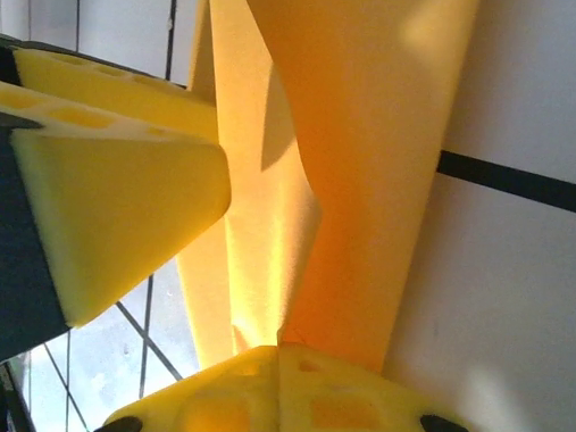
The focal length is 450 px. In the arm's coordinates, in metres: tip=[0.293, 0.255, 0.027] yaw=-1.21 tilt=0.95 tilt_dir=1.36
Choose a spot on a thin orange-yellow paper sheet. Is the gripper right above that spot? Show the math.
Thin orange-yellow paper sheet: at (342, 25)
Where the gripper would land: (320, 355)
Error right in the picture ≈ 0.012 m
Error up in the picture ≈ 0.070 m
Picture right, in the arm's axes = (cos(yaw), sin(yaw)) = (cos(-1.21), sin(-1.21)) = (0.353, -0.936)
Picture up, in the arm's axes = (-sin(yaw), cos(yaw)) = (0.936, 0.353)
Move = error right · picture right + error up · picture up = 0.012 · (0.353, -0.936) + 0.070 · (0.936, 0.353) = (0.070, 0.013) m
New position = tip + move = (0.293, 0.255) + (0.070, 0.013) = (0.363, 0.268) m
Distance to move = √(0.070² + 0.013²) = 0.071 m
Lined up (within 0.02 m)? 0.071 ≥ 0.02, so no
